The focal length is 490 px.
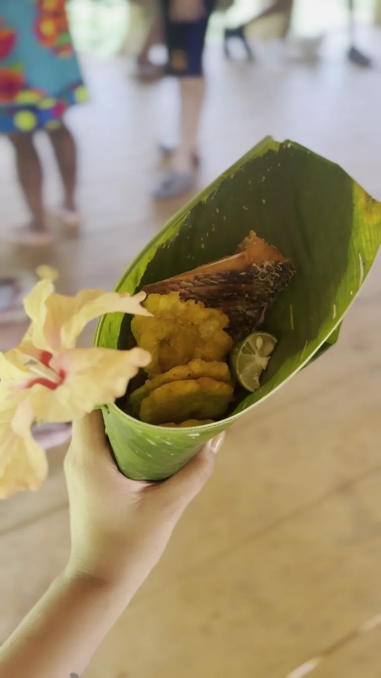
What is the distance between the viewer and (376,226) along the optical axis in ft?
1.11

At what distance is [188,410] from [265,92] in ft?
6.57

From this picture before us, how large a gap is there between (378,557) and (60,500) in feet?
1.52

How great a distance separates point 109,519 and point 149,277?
0.77 ft

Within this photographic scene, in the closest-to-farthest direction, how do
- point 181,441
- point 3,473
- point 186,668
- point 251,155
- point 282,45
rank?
point 3,473 < point 181,441 < point 251,155 < point 186,668 < point 282,45

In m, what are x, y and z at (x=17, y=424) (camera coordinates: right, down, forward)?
(-0.08, 0.04, 0.24)

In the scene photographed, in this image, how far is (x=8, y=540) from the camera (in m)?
0.68

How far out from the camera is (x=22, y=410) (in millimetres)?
239

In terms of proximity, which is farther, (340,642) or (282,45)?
(282,45)

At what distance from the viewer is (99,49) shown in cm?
202

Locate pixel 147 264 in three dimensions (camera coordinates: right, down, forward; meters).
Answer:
(-0.03, -0.06, 0.39)

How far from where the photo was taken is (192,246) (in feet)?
1.38

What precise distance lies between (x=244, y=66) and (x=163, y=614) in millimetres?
2257

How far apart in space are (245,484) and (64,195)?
98 centimetres

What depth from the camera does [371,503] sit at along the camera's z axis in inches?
29.3

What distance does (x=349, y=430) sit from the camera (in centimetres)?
83

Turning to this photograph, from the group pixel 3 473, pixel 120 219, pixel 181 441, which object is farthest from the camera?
pixel 120 219

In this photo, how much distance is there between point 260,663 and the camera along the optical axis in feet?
1.96

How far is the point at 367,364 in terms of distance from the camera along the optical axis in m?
0.95

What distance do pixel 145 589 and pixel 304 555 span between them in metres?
0.23

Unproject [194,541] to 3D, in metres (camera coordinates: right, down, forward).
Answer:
(0.01, 0.29, 0.69)

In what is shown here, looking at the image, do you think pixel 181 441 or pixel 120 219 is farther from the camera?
pixel 120 219

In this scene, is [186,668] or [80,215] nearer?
[186,668]
